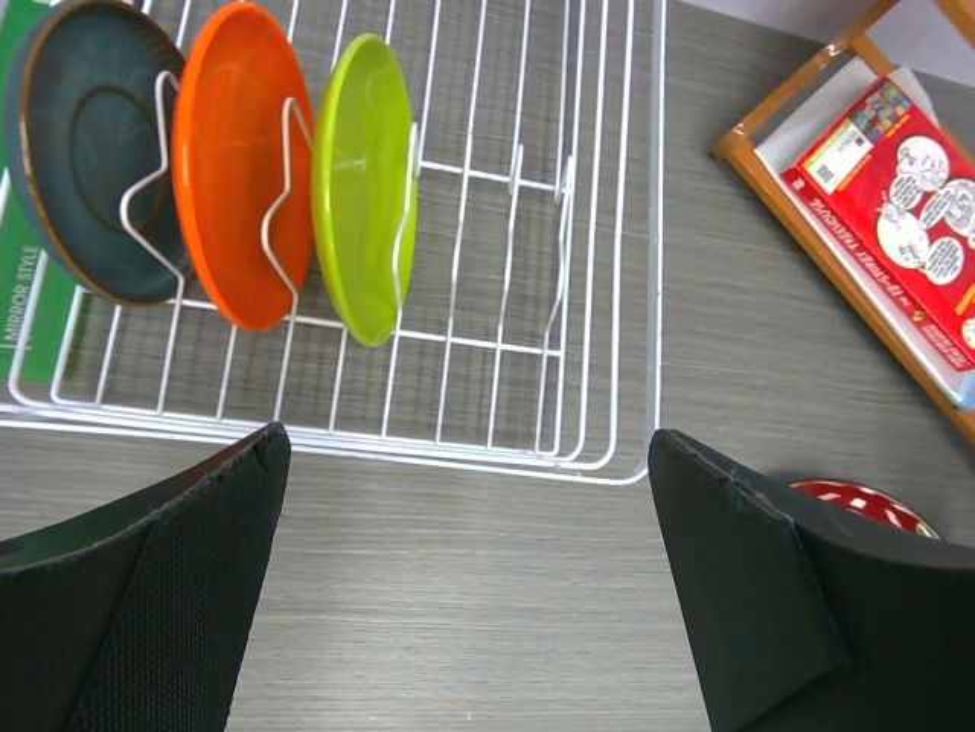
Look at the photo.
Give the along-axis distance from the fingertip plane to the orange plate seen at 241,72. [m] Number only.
0.193
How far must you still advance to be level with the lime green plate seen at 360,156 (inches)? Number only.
6.8
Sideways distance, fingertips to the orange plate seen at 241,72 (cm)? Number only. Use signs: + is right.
-10.6
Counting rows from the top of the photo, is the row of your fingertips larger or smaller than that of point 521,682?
smaller
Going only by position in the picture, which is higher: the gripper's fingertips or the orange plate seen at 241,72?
the orange plate seen at 241,72
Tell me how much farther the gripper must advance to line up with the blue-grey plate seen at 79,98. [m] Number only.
0.177
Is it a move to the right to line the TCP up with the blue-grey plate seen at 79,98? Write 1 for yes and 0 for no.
0
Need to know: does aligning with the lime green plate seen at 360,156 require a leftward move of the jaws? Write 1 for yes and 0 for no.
1
